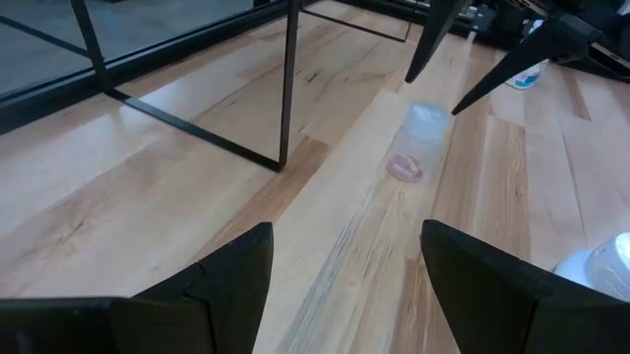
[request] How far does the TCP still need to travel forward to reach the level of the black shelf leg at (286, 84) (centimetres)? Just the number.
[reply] 13.1
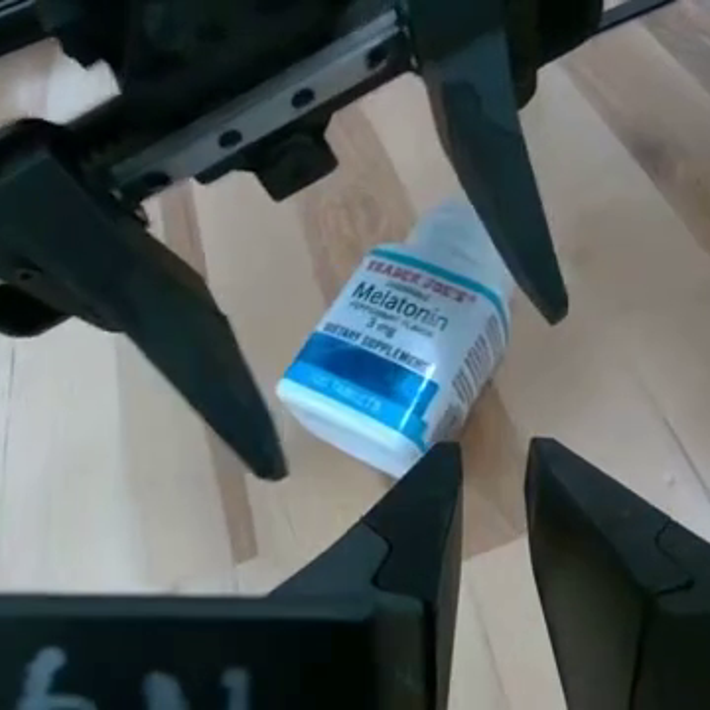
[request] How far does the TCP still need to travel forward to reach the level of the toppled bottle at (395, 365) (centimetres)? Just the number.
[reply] 6.9
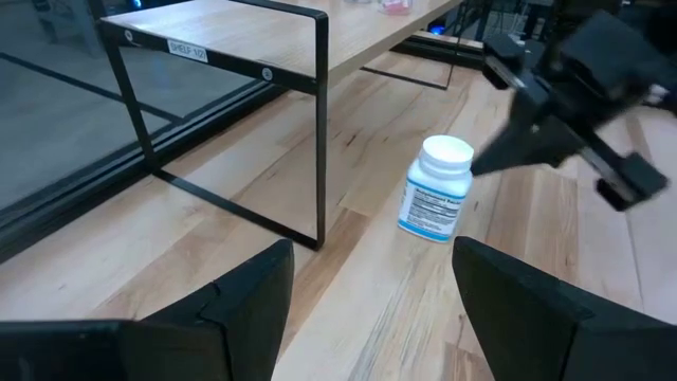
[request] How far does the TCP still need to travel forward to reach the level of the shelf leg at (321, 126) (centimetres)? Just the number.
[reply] 12.9
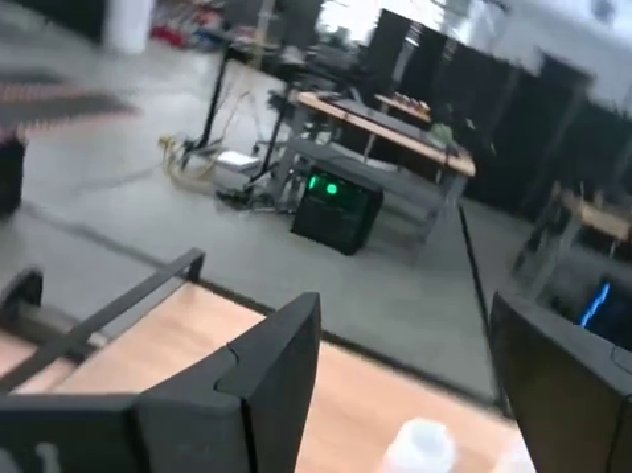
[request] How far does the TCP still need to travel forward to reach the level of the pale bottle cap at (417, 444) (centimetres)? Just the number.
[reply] 11.0
